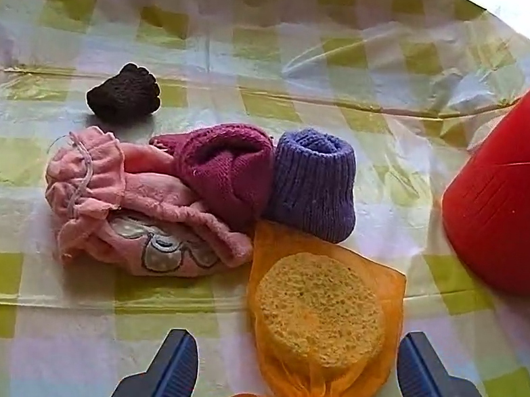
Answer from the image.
Is the purple sock @ (313, 187) too wide for a parallel gripper with a 40 mm stroke? Reply YES or NO.
YES
The maroon sock @ (229, 170) stays where it is. Does the purple sock @ (313, 187) need to be moved left or right to reach it?
left
To reach the pink cloth @ (127, 210), does the purple sock @ (313, 187) need to go left or right, judging by the image?
left
